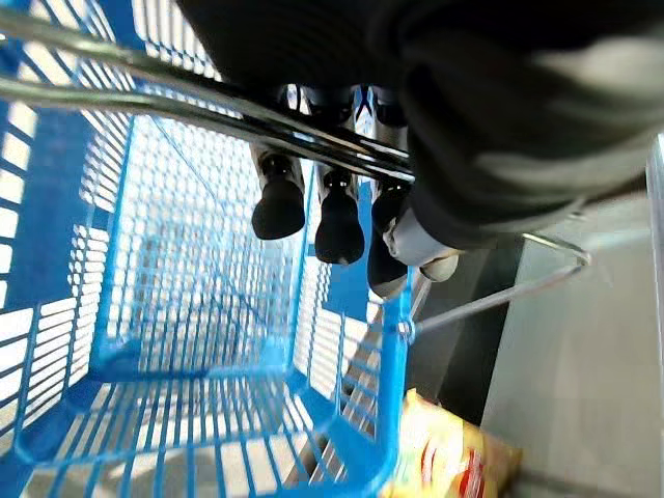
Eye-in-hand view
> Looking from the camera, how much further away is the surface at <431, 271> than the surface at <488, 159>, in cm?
7.2 centimetres.
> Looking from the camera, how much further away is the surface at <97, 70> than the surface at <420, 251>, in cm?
9.8 centimetres.
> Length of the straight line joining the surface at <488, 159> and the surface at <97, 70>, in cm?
24.4 centimetres.
